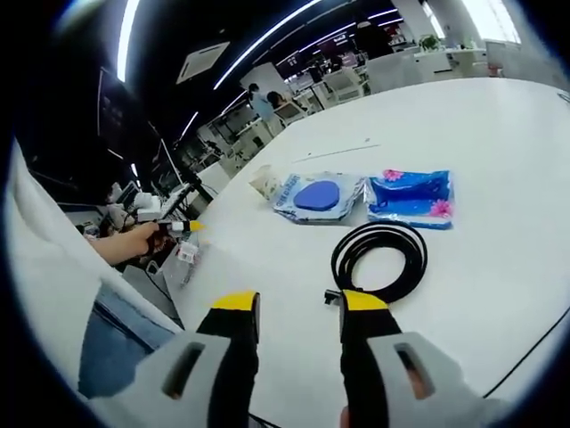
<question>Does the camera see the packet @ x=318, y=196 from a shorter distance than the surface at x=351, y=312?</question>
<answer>no</answer>
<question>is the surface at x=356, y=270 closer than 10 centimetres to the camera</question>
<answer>no</answer>
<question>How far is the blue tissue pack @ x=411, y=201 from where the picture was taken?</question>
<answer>around 23.0 centimetres</answer>
